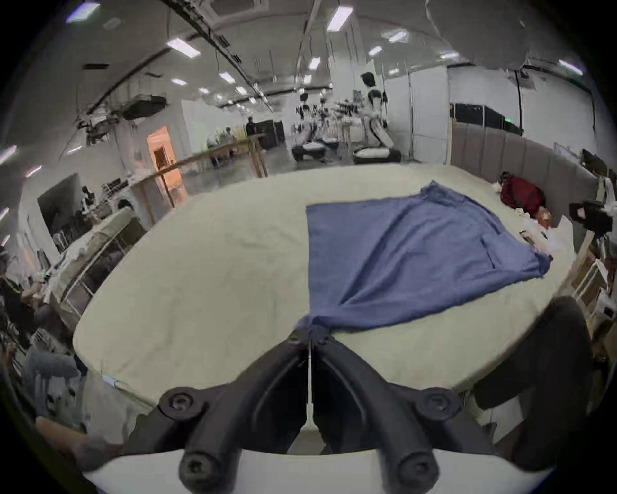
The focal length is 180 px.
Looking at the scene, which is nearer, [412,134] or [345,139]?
[412,134]

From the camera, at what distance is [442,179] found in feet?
2.48

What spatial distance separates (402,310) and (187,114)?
7.96m

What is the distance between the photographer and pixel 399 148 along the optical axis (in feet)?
10.62

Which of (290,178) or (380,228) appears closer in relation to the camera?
(380,228)

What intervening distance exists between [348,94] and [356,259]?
6277 millimetres

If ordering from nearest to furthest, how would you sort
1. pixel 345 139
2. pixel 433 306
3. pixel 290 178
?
pixel 433 306
pixel 290 178
pixel 345 139

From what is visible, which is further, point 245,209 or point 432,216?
point 245,209

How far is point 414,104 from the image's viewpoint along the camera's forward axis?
2242 millimetres

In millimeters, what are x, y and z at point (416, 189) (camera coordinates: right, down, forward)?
(445, -240, 650)

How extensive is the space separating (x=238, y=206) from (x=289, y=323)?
59.4 cm

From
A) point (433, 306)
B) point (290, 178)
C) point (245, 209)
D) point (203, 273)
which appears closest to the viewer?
point (433, 306)

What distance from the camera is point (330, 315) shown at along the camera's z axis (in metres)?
0.25

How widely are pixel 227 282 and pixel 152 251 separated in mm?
479

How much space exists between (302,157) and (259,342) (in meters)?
3.85

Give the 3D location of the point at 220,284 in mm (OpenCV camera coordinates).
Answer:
(-191, 79, 360)

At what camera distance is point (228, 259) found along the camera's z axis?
0.43m

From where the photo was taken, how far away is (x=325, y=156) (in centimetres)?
371.4

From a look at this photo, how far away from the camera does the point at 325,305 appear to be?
0.926 ft

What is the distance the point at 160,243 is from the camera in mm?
588

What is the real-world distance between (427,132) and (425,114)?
1.014 feet

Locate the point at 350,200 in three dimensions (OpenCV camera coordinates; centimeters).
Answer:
(14.6, -16.4, 61.2)

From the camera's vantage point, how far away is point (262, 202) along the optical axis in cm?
71.5
